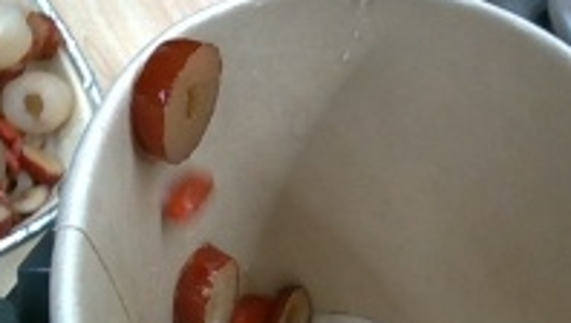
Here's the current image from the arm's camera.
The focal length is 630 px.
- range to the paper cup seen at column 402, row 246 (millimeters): 148
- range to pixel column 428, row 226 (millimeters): 138
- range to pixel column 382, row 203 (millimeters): 143
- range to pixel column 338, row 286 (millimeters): 164
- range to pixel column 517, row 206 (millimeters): 109
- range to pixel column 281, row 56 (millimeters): 107
